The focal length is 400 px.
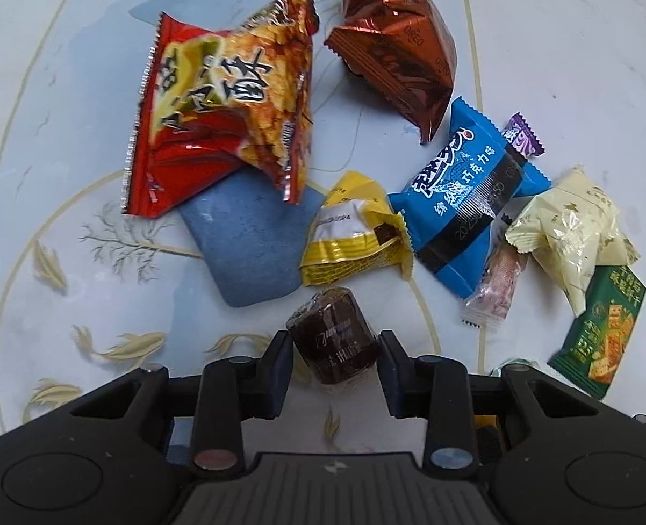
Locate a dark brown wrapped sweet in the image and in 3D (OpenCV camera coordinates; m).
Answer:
[332, 344], at (0.003, 0.028, 0.137)

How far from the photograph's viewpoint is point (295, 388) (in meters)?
0.19

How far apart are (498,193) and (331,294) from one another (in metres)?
0.09

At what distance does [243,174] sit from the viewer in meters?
0.20

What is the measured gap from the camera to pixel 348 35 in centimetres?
15.6

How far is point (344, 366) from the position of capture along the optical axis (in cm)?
13.8

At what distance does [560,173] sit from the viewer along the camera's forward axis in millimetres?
220

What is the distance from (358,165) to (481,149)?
0.211 ft

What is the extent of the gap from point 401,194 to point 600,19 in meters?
0.30

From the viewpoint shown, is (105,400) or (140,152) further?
(140,152)

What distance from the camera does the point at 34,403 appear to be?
16.6cm

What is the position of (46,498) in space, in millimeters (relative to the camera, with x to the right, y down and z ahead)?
(-43, 37, 43)

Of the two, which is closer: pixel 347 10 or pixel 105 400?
pixel 105 400

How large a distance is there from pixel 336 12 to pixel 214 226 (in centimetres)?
15.4

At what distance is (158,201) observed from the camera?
17.7cm

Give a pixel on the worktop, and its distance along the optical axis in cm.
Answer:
[580,64], 23.9 cm

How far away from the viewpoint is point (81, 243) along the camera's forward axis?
18.1cm

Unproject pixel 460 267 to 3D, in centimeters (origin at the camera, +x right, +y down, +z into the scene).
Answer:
(6.6, 0.3, 18.6)

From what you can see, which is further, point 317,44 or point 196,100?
point 317,44
